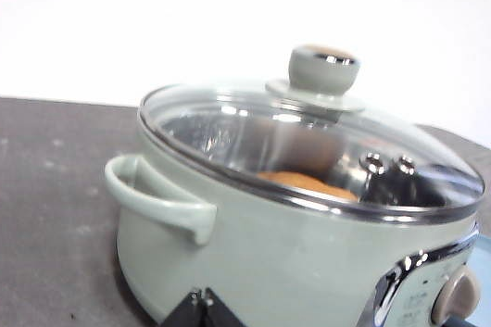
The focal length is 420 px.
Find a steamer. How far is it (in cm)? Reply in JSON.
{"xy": [269, 264], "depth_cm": 22.1}
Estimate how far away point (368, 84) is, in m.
0.98
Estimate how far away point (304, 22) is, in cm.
83.7
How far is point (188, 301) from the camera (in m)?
0.12
